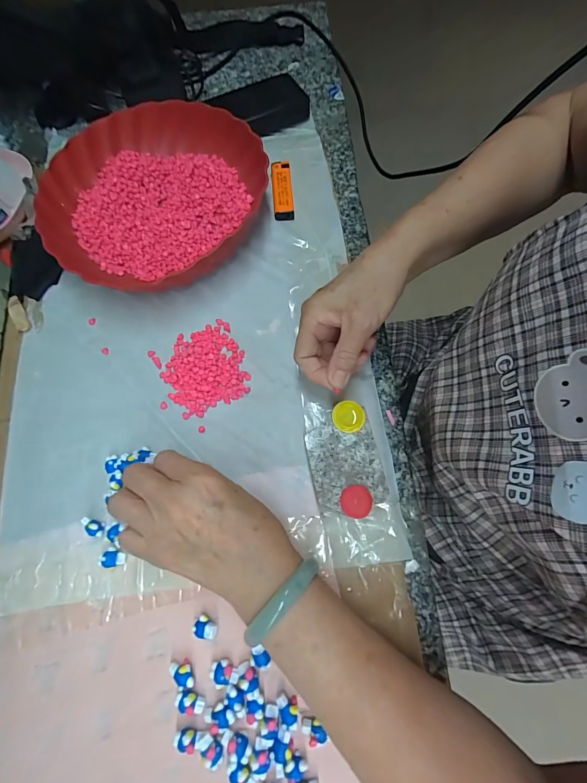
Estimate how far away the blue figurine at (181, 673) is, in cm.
25.8
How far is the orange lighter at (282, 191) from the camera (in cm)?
39.3
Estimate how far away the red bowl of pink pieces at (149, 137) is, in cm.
37.3
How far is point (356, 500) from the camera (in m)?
0.277
